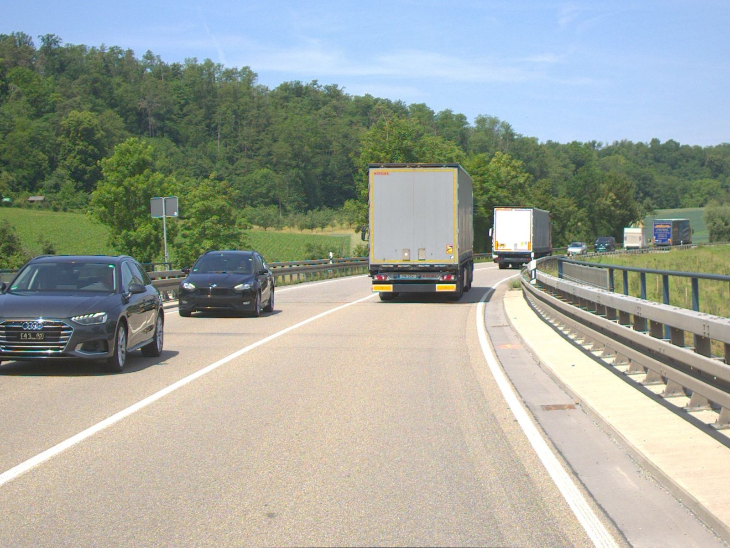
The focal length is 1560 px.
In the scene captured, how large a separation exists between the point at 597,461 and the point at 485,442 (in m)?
1.34

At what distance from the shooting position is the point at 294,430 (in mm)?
13329

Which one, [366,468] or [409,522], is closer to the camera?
[409,522]

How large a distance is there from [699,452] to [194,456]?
146 inches

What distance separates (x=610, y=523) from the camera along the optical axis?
8978 mm

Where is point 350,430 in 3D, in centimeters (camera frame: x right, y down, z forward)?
(-13, 133, 1342)

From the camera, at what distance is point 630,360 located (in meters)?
18.8

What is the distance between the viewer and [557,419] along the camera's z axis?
14.5 m

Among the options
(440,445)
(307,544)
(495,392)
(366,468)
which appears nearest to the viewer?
(307,544)

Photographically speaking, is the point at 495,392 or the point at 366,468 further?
the point at 495,392

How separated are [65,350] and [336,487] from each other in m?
10.1

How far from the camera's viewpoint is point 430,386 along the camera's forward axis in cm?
1781

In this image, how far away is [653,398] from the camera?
49.5 feet

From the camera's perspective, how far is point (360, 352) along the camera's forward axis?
23.5m

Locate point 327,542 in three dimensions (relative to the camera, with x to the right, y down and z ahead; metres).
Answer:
(-0.20, 1.42, 8.32)

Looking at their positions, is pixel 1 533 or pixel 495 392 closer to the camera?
pixel 1 533

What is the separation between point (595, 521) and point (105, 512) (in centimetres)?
287

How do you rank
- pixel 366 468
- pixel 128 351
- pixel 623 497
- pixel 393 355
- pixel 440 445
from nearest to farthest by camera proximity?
pixel 623 497
pixel 366 468
pixel 440 445
pixel 128 351
pixel 393 355

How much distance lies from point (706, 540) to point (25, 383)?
11084mm

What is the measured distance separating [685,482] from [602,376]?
7928 mm

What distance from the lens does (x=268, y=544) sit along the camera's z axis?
821 cm

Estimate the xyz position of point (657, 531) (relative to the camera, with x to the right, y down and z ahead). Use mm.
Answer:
(1612, 1411, 8603)

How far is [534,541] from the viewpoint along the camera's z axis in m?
8.42
